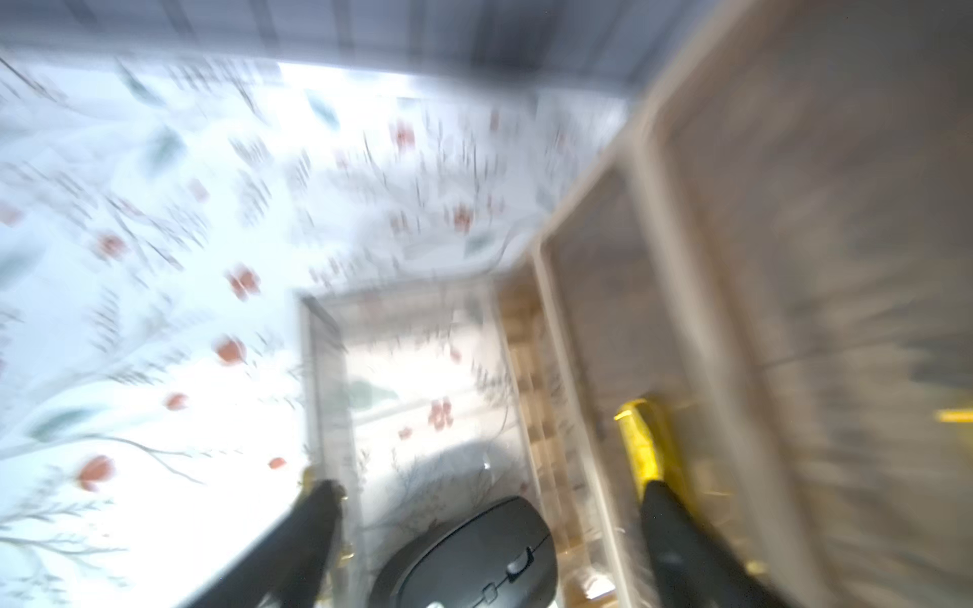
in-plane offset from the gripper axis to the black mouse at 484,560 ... left 0.1 centimeters, then down 9.3 centimeters
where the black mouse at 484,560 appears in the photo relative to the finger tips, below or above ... below
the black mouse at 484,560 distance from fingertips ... 9.9 centimeters
